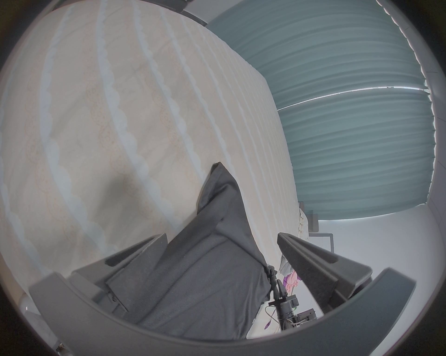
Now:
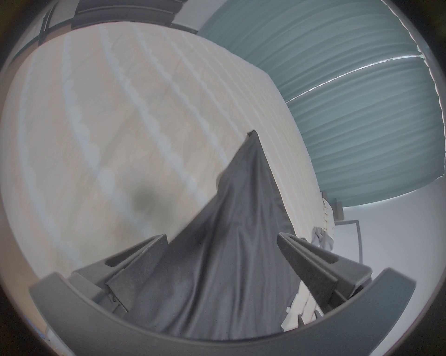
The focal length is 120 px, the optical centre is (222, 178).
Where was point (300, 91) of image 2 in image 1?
[294, 102]
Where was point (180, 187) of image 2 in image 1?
[127, 172]
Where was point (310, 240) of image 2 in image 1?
hidden
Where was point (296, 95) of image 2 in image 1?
[290, 104]
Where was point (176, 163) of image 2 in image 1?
[128, 144]
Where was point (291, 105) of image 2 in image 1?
[283, 113]
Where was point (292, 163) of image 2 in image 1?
[272, 169]
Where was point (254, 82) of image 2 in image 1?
[248, 81]
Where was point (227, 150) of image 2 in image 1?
[196, 140]
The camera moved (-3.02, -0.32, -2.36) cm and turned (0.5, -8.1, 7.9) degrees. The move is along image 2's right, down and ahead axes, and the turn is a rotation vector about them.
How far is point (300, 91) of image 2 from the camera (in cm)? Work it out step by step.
Same point in image 1: (294, 102)
Lens distortion: too large to triangulate
Depth: about 98.9 cm
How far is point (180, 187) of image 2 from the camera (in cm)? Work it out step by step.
Same point in image 1: (127, 172)
Lens distortion: too large to triangulate
Depth: about 13.7 cm
